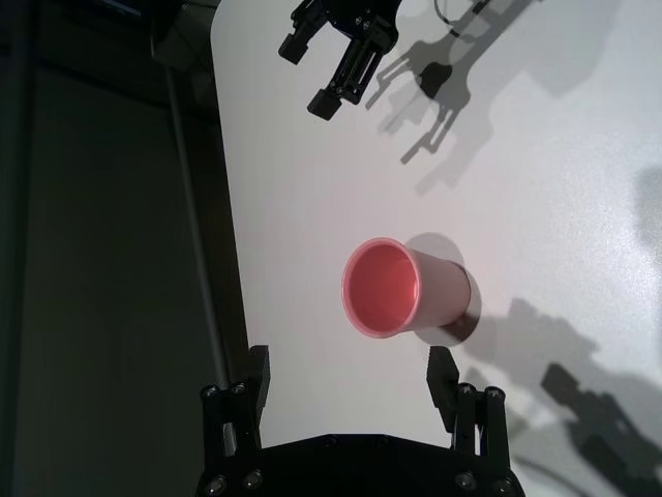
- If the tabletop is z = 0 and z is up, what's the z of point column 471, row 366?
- 0.0 cm
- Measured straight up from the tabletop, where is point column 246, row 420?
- 21.9 cm
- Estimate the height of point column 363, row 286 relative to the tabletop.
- 6.7 cm
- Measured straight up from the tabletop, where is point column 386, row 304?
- 4.6 cm
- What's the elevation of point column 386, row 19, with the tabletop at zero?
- 11.3 cm
